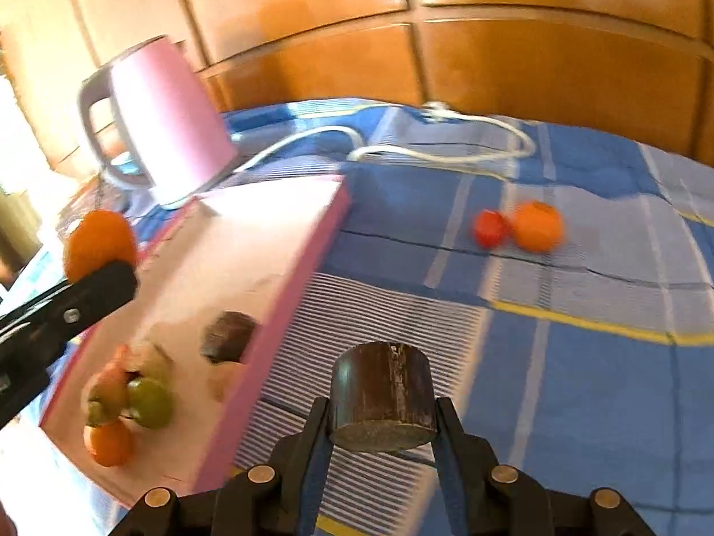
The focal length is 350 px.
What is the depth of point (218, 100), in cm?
50.6
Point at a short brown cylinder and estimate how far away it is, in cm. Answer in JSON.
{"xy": [381, 397], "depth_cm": 9.7}
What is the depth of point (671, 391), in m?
0.143
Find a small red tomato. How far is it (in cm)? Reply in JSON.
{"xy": [489, 227], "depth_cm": 23.5}
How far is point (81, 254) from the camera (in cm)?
10.1
